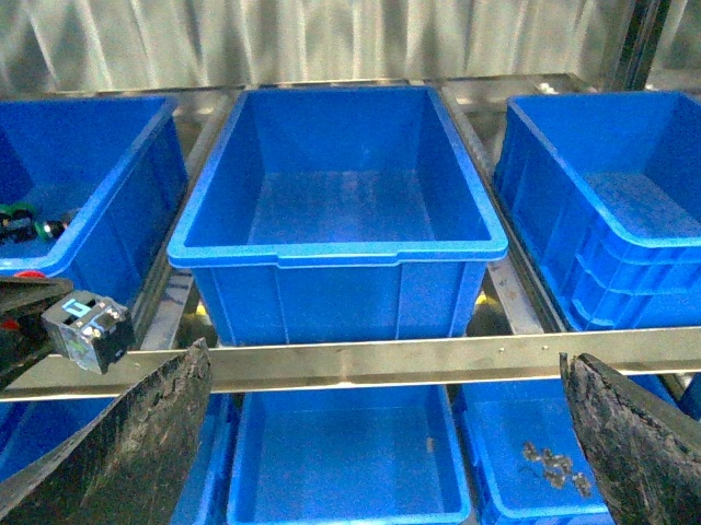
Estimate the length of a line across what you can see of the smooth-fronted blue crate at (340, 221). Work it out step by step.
Physical size ≈ 34.8 cm
Edge pixels: (180, 219), (492, 208)
Size in the image = √((492 - 180)² + (219 - 208)²) = 312 px
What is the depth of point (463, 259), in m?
0.448
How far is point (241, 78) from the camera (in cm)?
121.5
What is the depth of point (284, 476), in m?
0.915
